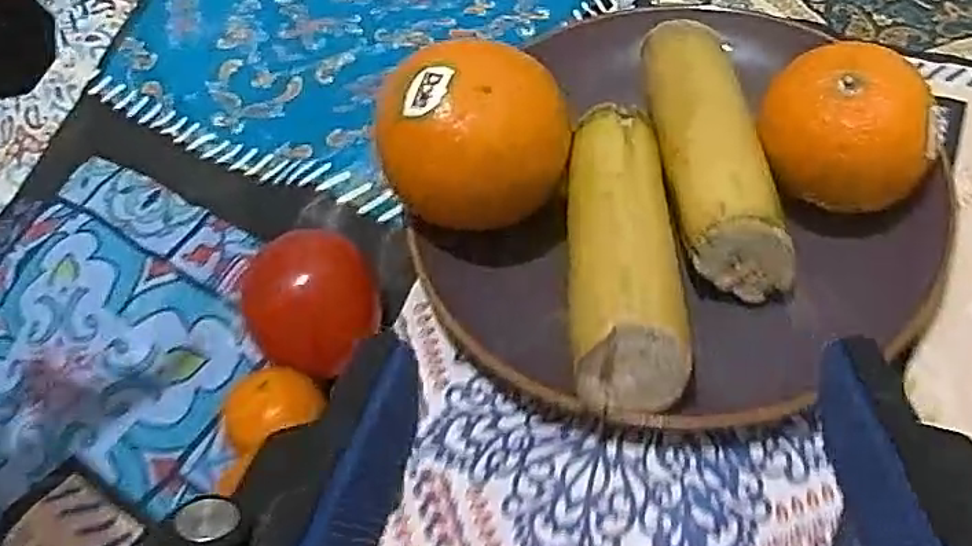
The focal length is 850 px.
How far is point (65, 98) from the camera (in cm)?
37.4
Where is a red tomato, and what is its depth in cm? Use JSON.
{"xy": [305, 290], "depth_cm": 25.3}
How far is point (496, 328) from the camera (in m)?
0.269
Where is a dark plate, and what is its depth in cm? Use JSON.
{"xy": [870, 278], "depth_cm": 27.7}
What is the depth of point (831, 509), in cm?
22.9
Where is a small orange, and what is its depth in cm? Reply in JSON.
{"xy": [847, 135], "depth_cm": 27.4}
